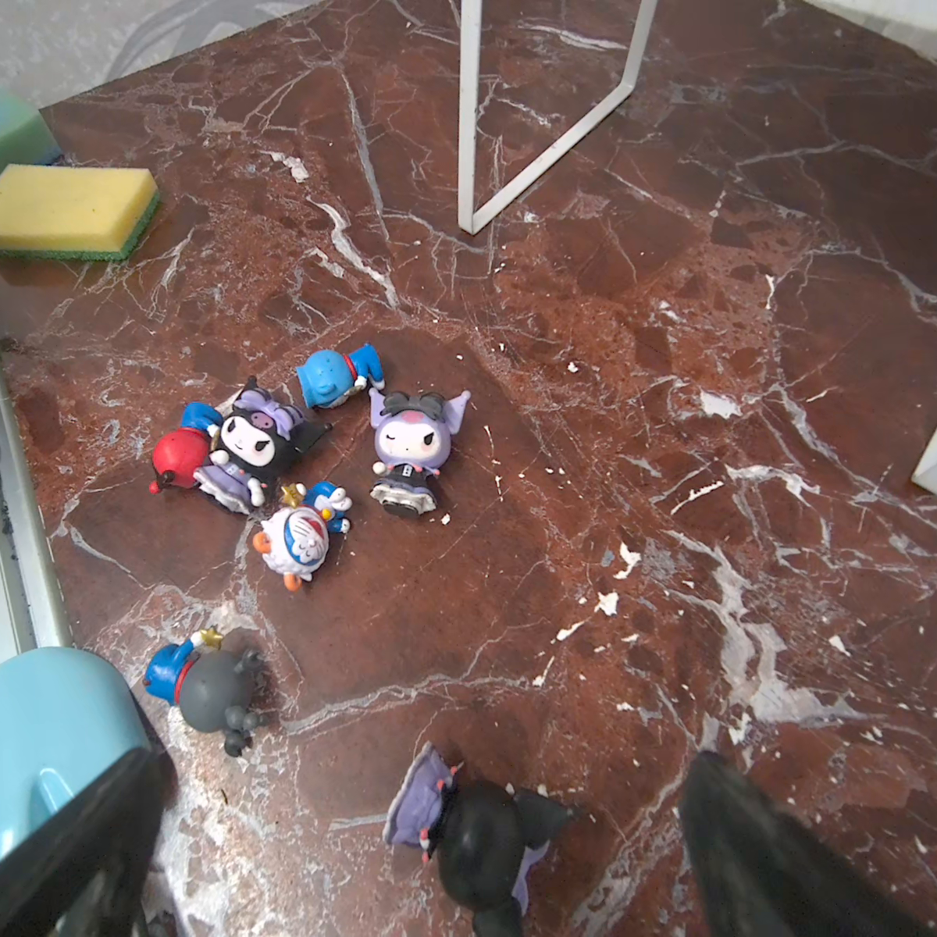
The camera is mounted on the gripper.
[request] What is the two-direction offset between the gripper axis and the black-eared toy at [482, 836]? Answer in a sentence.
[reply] Aligning the claw with the black-eared toy at [482, 836] in the gripper's frame takes 0.025 m to the right and 0.097 m down.
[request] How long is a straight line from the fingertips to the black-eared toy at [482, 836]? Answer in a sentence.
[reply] Distance from the claw tips to the black-eared toy at [482, 836] is estimated at 0.110 m.
